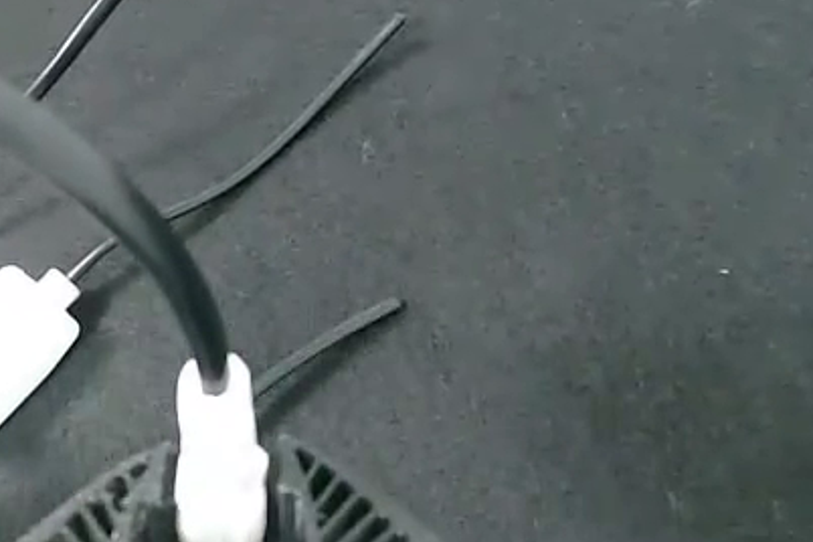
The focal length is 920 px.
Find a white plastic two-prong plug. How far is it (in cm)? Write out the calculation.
Pixel: (215, 528)
Endpoints: (174, 500), (265, 500)
Span in pixels = 265 − 174 = 91 px
Real span ≈ 1.2 cm
Depth = focal length × real span / span in pixels = 920 × 1.2 / 91 = 12.1 cm
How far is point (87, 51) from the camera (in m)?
0.329
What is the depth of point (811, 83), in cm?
23.1
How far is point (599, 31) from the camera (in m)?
0.259
